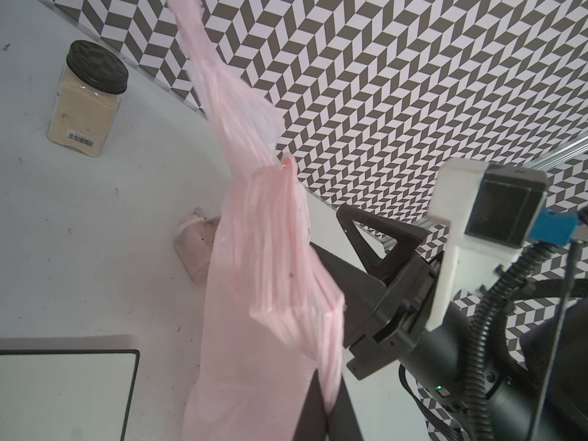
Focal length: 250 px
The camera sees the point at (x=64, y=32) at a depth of 0.385 meters.
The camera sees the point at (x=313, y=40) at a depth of 0.425 meters.
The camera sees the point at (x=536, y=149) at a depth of 0.601 meters.
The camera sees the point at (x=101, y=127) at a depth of 0.298 meters.
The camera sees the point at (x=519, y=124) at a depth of 0.543 meters.
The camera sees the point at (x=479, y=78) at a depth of 0.465 meters.
